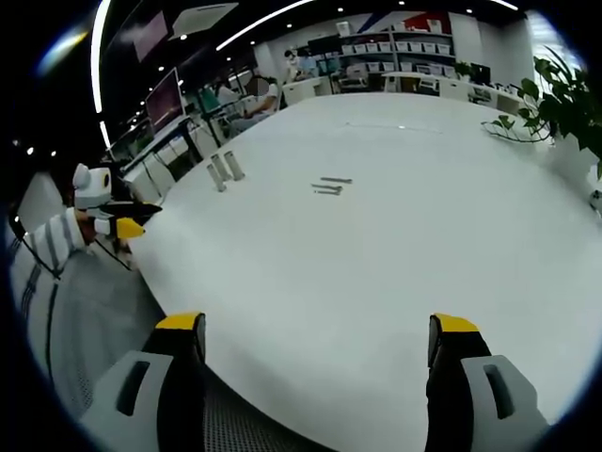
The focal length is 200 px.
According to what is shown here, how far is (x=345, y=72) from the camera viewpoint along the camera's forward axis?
3.291 m

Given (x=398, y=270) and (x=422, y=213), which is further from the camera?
(x=422, y=213)

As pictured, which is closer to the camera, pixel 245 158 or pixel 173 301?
pixel 173 301

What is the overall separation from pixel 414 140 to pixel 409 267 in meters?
0.314

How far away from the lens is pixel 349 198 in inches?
10.58

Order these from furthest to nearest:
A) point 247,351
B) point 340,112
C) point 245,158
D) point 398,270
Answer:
point 340,112 → point 245,158 → point 398,270 → point 247,351

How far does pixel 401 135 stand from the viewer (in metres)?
0.385

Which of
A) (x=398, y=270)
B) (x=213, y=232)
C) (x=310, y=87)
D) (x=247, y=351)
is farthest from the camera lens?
(x=310, y=87)

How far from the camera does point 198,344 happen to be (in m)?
0.061

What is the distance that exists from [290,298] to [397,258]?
0.114m

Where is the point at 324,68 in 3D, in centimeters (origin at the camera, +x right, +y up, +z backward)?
(25.4, 310.4, -292.1)

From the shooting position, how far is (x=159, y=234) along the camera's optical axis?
1.134 ft

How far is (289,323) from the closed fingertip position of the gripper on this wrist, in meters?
0.054

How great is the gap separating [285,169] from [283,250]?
0.202 m

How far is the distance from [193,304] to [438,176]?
0.390 metres

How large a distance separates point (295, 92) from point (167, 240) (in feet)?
11.399

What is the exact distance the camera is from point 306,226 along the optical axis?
0.250 metres

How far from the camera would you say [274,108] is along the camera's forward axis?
2079 mm

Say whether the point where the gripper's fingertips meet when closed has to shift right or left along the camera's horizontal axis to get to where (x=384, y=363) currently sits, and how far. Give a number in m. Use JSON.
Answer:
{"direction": "right", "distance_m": 0.053}

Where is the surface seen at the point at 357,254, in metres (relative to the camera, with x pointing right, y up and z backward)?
(0.049, -0.027, -0.203)

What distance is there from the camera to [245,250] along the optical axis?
0.247m

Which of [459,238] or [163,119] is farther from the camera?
[163,119]

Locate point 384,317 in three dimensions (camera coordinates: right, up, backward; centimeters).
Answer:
(6.2, -7.5, -15.0)

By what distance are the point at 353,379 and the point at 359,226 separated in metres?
0.163

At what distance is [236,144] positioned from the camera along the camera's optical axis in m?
0.629

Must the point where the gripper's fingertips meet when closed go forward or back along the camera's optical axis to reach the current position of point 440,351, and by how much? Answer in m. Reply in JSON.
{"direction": "back", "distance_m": 0.076}

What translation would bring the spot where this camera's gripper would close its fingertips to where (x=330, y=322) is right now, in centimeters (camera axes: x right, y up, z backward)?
(1.3, -1.9, -3.4)
